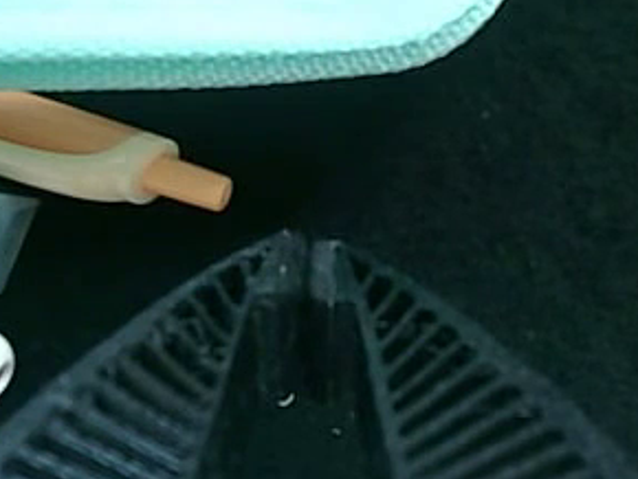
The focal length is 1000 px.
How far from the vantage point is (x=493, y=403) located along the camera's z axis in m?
0.104

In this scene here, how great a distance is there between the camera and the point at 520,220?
195 mm

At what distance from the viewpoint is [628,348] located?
193 millimetres

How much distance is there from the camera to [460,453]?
9.8 centimetres

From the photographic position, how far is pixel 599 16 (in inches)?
7.61

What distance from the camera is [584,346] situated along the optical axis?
0.194 meters

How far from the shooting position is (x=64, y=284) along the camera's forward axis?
8.03 inches

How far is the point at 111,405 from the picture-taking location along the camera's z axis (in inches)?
4.09

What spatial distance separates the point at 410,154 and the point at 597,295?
0.045 metres

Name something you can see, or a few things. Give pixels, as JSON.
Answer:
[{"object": "pouch", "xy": [201, 29]}]

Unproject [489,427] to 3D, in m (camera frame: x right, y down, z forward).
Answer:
(0.017, 0.018, 0.101)

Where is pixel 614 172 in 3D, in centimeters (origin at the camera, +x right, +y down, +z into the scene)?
(5.8, -1.3, 19.3)
